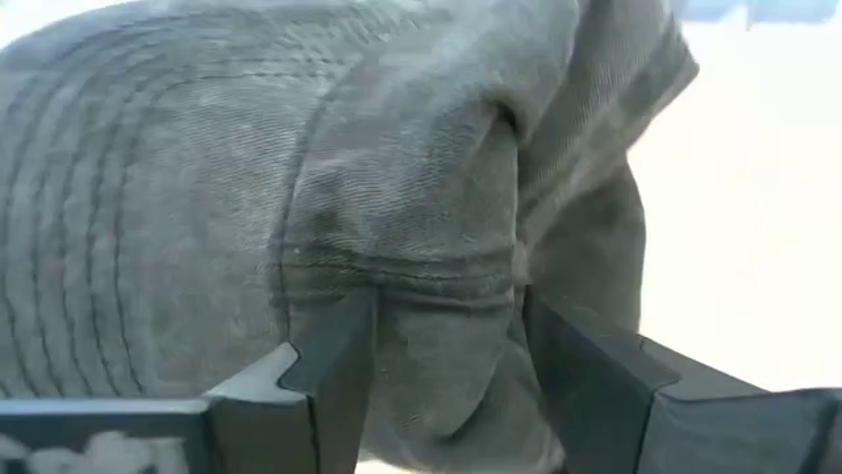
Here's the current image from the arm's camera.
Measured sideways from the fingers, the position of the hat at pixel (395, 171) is 1.6 centimeters left.
